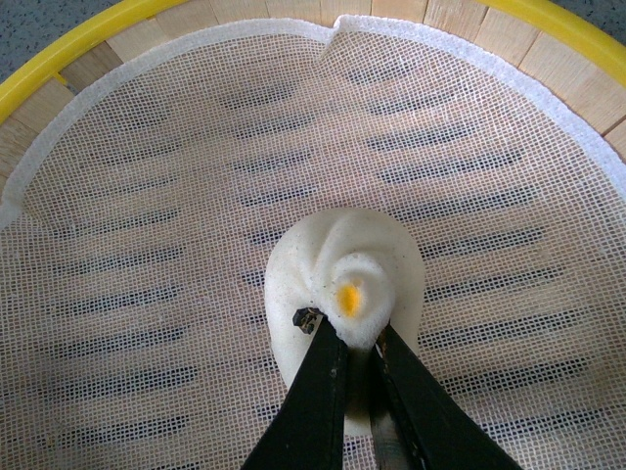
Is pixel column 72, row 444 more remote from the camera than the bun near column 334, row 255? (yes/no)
yes

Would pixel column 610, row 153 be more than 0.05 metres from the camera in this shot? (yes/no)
yes

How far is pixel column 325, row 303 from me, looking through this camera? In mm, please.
84 millimetres

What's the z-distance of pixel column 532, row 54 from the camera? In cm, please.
11.2 centimetres

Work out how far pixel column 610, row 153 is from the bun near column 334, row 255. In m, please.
0.088 metres

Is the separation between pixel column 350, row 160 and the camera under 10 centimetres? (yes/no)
no

